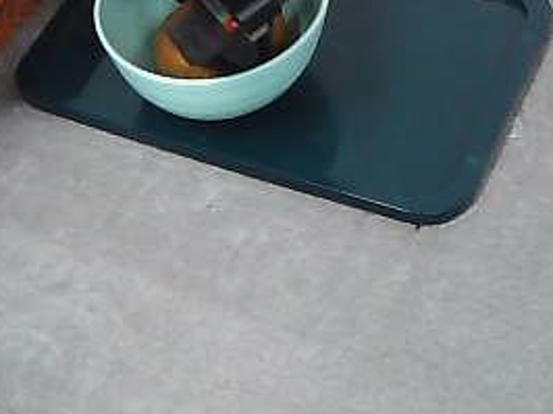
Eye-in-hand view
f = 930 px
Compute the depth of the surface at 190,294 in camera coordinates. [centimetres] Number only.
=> 44.9
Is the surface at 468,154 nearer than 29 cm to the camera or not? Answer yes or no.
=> no
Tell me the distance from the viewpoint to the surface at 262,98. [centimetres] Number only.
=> 47.9
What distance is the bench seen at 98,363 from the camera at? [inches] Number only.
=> 16.9
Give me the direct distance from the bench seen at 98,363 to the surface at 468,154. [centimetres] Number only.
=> 20.7
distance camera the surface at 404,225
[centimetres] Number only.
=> 46.4
